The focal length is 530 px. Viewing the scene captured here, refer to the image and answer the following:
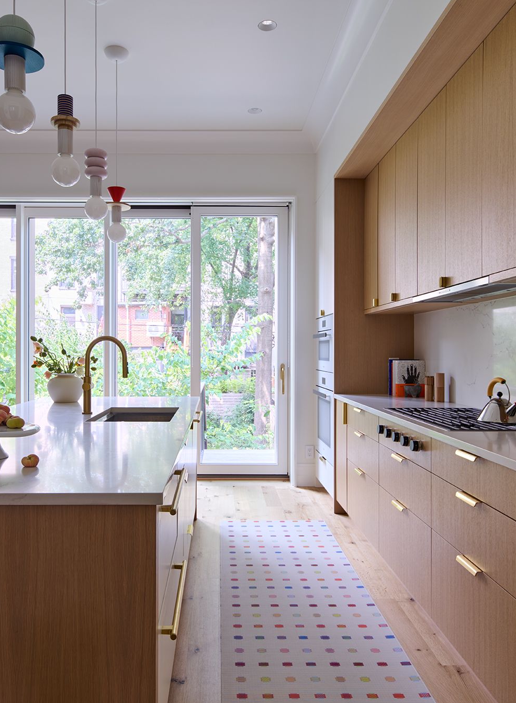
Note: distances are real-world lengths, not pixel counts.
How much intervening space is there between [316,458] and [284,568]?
5.57 feet

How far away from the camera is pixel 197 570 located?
2.77 meters

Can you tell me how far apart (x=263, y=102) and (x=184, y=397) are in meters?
2.21

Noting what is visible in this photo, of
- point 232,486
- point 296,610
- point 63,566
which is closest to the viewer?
point 63,566

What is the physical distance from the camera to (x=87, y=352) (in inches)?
102

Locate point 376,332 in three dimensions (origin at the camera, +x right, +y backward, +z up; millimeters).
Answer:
(831, -3742, 133)

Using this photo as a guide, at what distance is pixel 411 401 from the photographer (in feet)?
10.1

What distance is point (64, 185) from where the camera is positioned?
187 cm

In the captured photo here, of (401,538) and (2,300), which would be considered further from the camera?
(2,300)

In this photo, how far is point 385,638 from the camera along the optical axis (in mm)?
2114

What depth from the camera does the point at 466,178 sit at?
215 cm

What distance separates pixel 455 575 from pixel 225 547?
62.0 inches

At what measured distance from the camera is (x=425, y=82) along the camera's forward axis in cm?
237

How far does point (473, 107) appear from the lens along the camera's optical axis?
2071 mm

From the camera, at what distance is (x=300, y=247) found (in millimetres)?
4520

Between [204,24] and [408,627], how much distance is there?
10.2 ft

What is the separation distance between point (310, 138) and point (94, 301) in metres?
2.33

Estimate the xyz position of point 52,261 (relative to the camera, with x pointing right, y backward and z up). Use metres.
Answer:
(-1.81, -4.71, 0.80)

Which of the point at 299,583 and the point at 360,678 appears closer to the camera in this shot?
the point at 360,678

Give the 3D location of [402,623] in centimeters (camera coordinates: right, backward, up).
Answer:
(61, -224, -114)

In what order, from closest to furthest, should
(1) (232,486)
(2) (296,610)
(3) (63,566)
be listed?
(3) (63,566)
(2) (296,610)
(1) (232,486)

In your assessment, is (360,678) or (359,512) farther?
(359,512)

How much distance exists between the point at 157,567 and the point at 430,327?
263 cm
